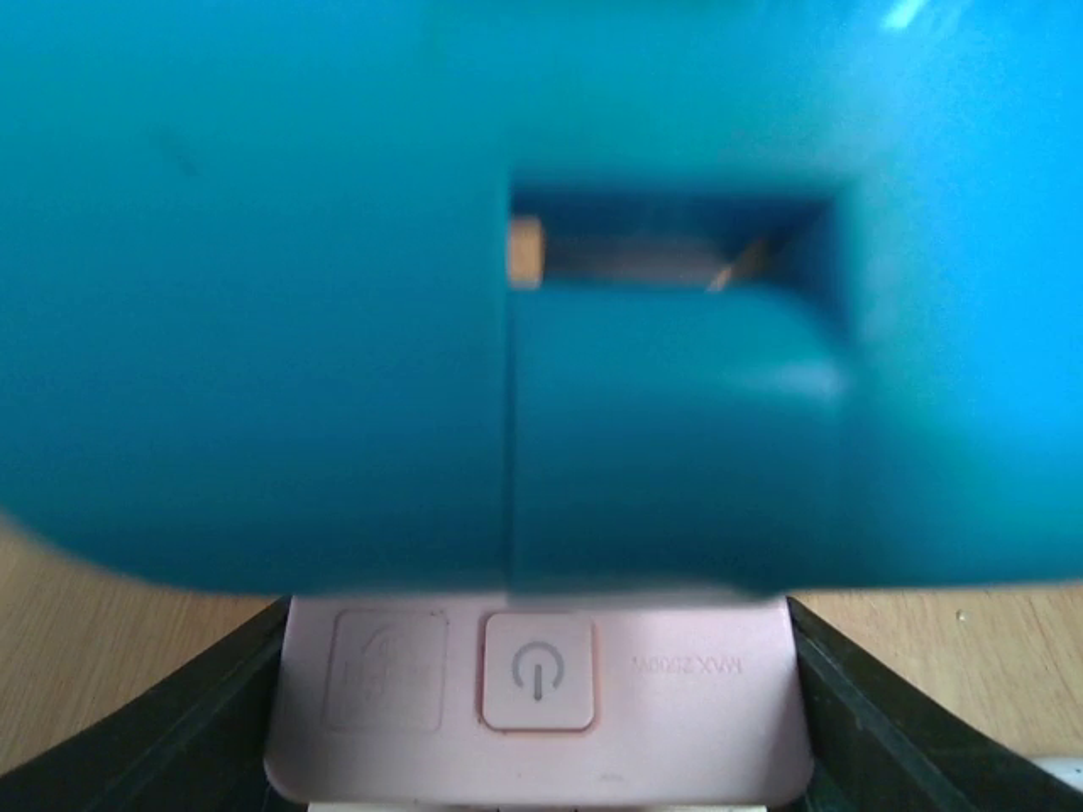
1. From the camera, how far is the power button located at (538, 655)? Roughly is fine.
It's 3 in away.
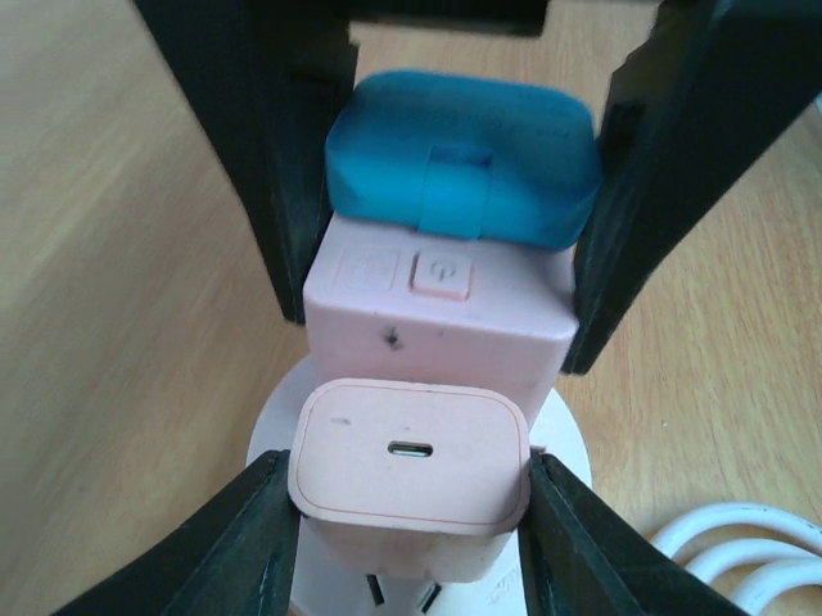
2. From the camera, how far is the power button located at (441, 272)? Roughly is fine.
It's 4 in away.
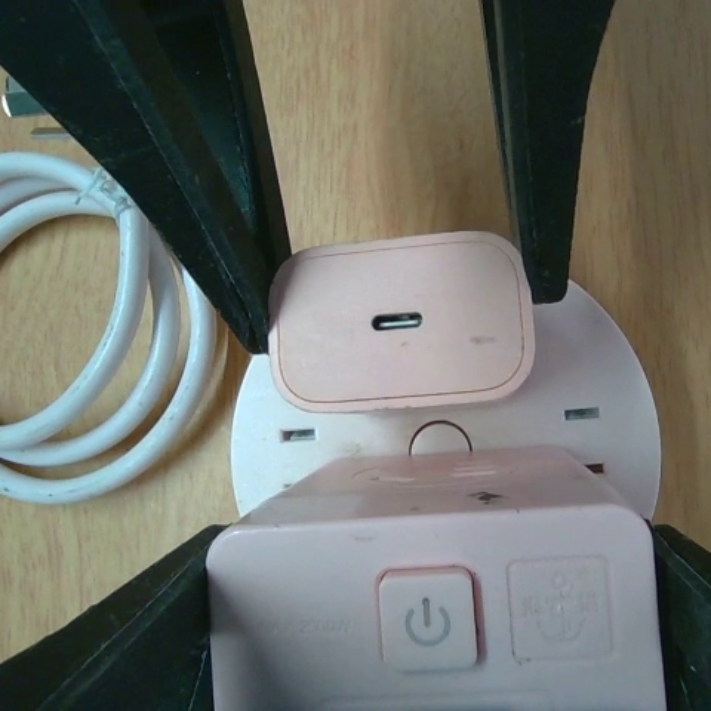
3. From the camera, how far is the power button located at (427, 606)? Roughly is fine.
It's 3 in away.
